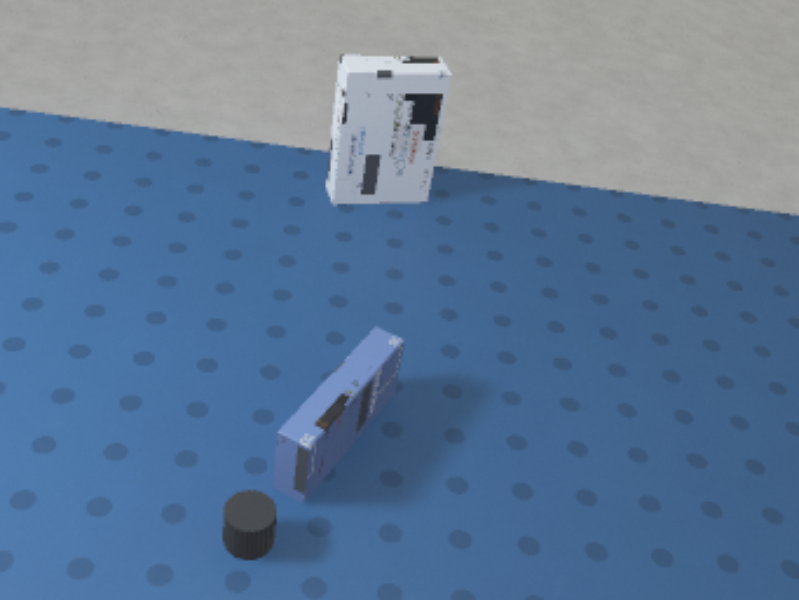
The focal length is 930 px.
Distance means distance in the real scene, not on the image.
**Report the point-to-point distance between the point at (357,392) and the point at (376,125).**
~220 millimetres

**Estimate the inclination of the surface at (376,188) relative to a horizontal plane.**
~90 degrees

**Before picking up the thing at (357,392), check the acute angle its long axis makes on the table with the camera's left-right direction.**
~62 degrees

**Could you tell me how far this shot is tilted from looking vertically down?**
~52 degrees

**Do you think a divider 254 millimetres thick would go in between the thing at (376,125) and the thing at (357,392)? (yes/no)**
No

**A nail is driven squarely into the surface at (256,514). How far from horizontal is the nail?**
~89 degrees

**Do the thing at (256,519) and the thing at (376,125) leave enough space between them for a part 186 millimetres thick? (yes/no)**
Yes

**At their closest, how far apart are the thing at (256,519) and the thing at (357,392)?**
~19 millimetres

